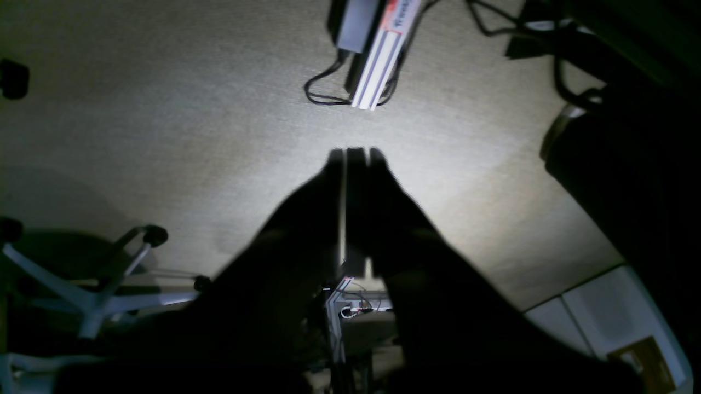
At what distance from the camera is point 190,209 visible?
0.992 meters

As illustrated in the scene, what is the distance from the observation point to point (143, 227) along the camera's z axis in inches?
40.54

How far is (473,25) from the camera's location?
2.209 ft

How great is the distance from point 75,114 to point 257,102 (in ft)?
1.400

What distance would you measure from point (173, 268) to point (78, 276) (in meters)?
0.367

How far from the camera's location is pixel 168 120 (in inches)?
29.23

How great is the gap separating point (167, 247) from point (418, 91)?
1.055 metres

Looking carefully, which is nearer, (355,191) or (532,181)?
(355,191)

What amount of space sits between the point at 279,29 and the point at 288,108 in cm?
18.6

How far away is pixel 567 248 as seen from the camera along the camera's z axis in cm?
163.4

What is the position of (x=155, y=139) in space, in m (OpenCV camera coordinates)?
(-0.528, -0.160, 0.777)

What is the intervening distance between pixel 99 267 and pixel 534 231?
6.246 ft

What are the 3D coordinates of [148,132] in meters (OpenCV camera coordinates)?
(-0.534, -0.174, 0.761)

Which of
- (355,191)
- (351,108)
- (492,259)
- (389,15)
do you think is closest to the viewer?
(355,191)

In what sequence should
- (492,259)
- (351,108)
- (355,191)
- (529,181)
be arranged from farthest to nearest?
1. (492,259)
2. (529,181)
3. (351,108)
4. (355,191)

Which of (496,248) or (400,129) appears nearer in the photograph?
(400,129)

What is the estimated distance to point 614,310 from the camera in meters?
2.367

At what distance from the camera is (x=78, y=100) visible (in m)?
0.673

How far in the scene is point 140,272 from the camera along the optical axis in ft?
4.039

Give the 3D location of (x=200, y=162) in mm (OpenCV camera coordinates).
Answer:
(-448, -109, 854)

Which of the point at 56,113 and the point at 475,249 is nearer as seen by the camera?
the point at 56,113

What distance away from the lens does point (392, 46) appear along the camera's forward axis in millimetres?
622

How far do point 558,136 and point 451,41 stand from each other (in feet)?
1.734
